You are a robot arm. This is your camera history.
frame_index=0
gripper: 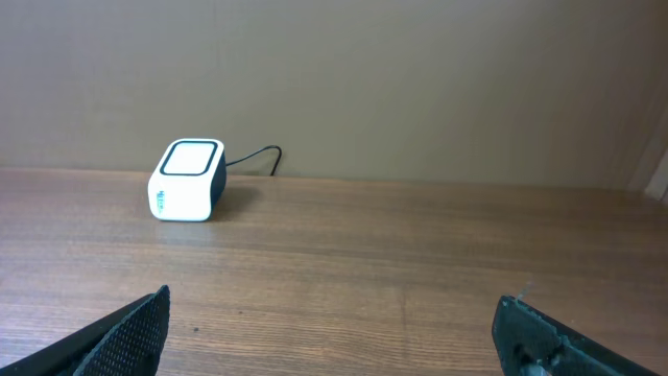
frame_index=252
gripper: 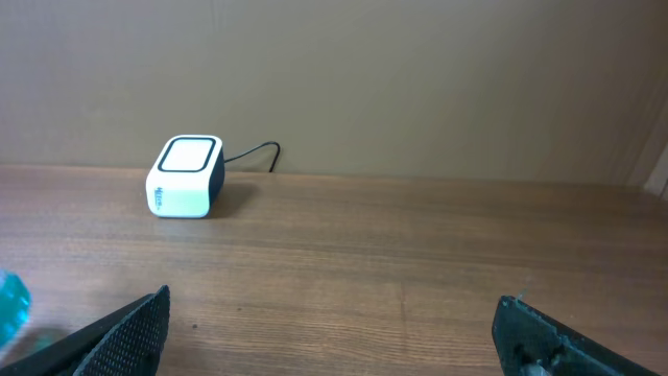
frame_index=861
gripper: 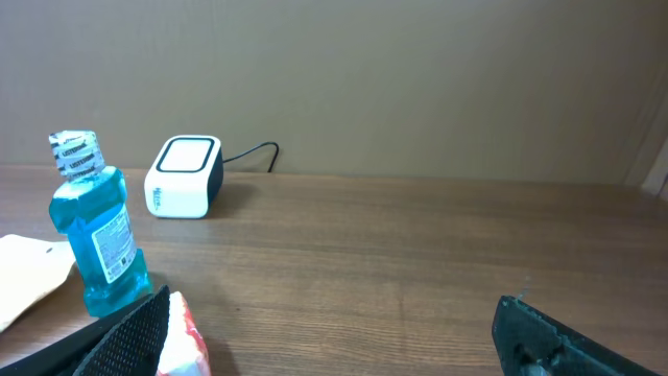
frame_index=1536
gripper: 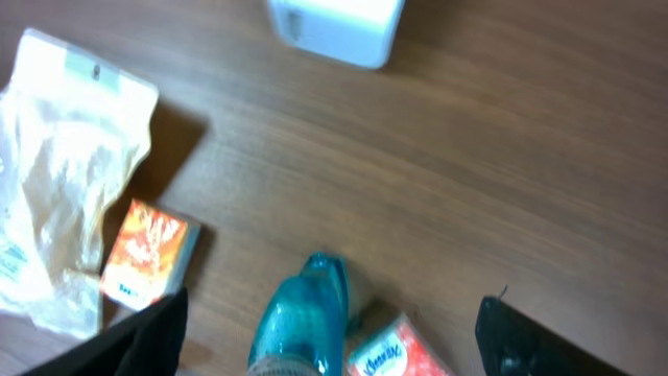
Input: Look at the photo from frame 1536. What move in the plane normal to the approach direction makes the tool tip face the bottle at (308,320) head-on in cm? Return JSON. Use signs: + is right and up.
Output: {"right_cm": -0.9, "up_cm": -3.1}
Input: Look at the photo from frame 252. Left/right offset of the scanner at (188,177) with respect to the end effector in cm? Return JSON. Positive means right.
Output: {"right_cm": -20.2}
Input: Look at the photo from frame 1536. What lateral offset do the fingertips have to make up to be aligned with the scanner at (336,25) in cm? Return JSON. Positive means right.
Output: {"right_cm": 0.3}
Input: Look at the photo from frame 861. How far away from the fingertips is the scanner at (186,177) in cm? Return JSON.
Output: {"value_cm": 43.1}
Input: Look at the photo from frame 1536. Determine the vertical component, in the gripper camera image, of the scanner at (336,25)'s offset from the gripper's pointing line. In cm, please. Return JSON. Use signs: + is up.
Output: {"up_cm": 7.6}
